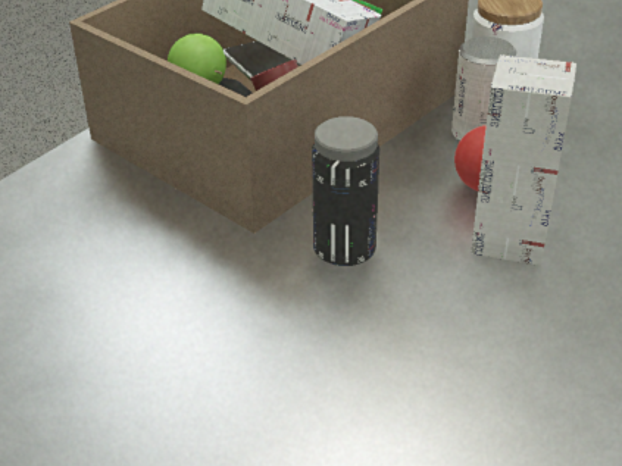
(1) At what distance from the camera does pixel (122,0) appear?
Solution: 114.3 cm.
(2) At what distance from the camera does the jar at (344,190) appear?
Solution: 93.9 cm.
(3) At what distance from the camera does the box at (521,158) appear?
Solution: 93.2 cm.
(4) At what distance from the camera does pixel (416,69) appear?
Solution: 117.5 cm.
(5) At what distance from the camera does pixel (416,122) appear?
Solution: 122.6 cm.
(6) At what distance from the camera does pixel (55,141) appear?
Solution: 249.2 cm.
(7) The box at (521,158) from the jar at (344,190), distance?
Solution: 17.3 cm.
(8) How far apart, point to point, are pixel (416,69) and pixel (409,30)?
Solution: 6.6 cm.
